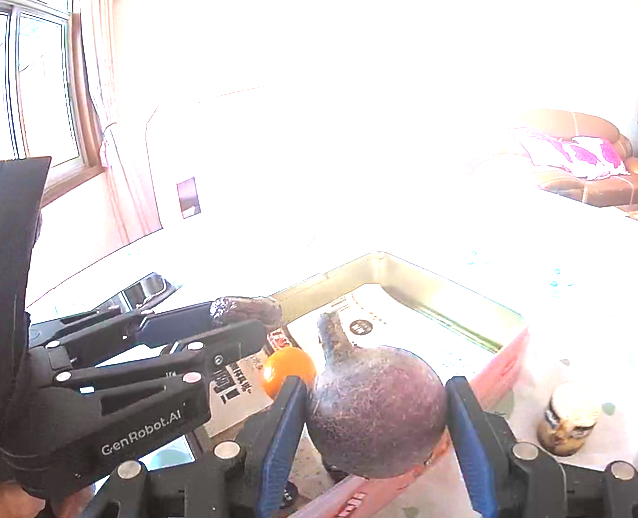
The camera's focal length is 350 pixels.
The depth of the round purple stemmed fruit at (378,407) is 9.0 cm.
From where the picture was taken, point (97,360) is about 14.8 cm away.
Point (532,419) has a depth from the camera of 15.9 cm.
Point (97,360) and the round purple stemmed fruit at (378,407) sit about 14.7 cm from each other.
